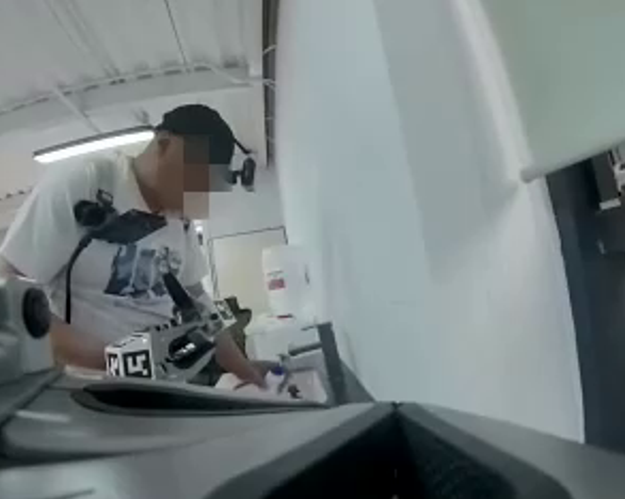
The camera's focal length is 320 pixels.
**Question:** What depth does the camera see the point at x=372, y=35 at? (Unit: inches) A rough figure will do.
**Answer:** 16 in

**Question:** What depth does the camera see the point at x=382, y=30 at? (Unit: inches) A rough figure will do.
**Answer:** 15 in

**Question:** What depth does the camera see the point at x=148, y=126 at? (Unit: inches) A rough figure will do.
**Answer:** 115 in

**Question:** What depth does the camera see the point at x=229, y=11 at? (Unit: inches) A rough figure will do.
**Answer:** 77 in

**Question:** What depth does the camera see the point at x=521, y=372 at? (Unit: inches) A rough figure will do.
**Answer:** 14 in

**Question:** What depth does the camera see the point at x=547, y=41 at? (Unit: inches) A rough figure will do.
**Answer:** 11 in

